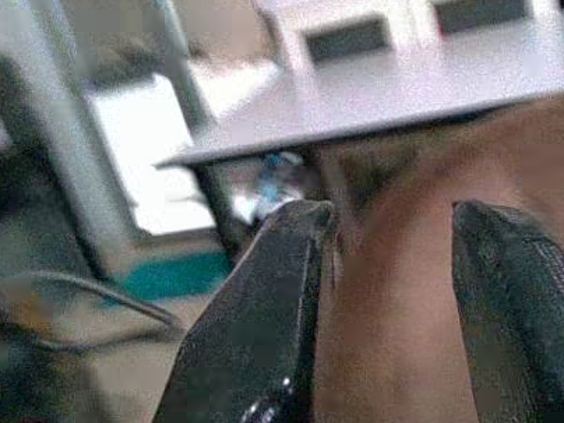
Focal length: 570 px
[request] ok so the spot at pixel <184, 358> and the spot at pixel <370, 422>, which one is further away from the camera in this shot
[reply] spot at pixel <370, 422>
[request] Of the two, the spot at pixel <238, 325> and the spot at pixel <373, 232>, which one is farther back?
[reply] spot at pixel <373, 232>
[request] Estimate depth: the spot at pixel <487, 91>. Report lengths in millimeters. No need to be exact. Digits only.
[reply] 824
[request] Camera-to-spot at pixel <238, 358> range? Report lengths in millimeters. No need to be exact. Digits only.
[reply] 64
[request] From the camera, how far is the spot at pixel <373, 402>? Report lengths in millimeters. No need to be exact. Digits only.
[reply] 538
